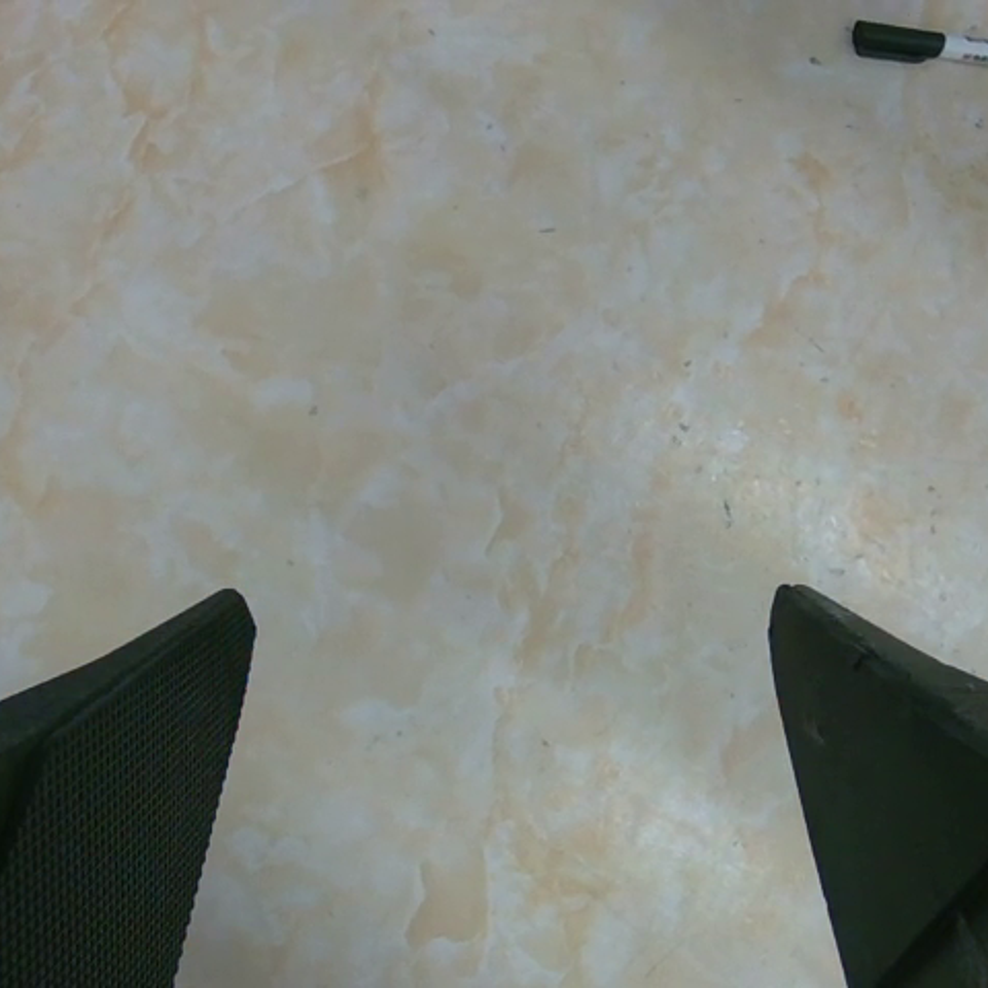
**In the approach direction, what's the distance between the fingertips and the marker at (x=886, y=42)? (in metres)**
0.346 meters along the approach axis.

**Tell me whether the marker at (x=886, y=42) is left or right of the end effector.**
The marker at (x=886, y=42)? right.

